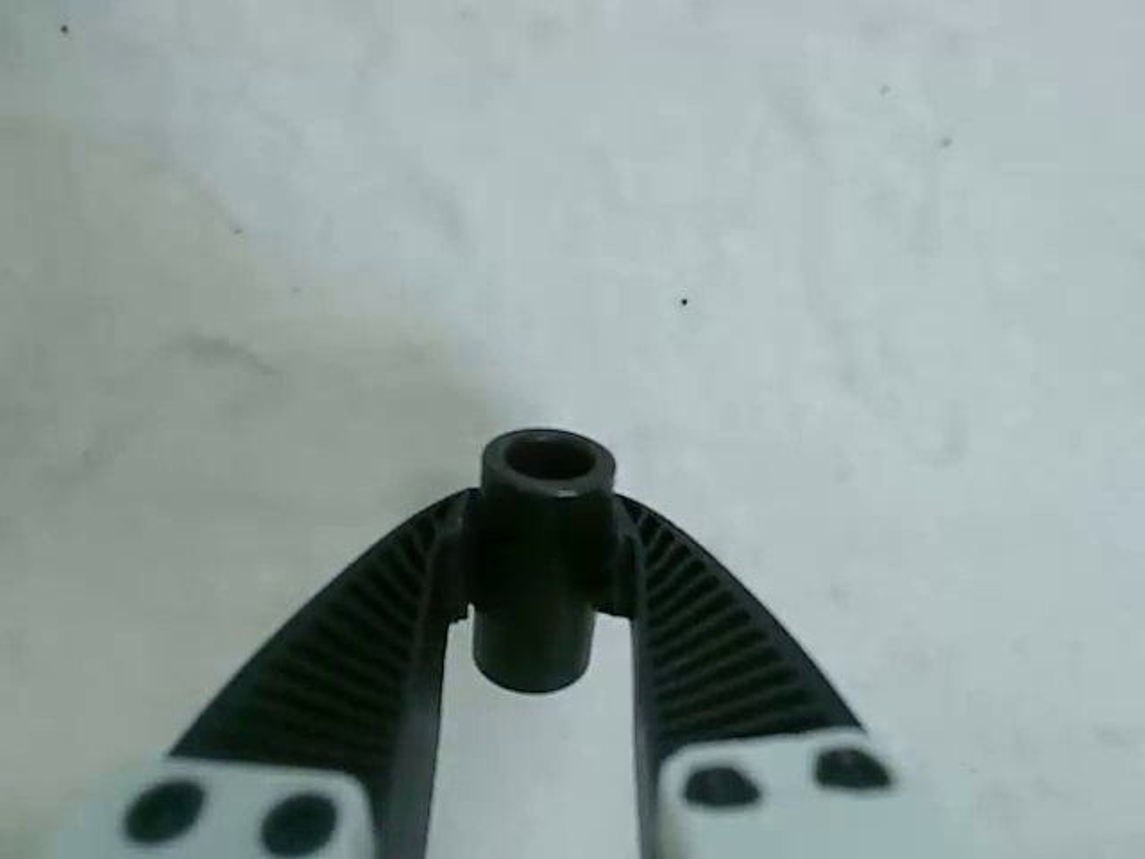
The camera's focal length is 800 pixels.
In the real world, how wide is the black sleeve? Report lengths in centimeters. 2.3
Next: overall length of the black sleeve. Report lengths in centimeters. 4.2
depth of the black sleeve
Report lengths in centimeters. 12.0
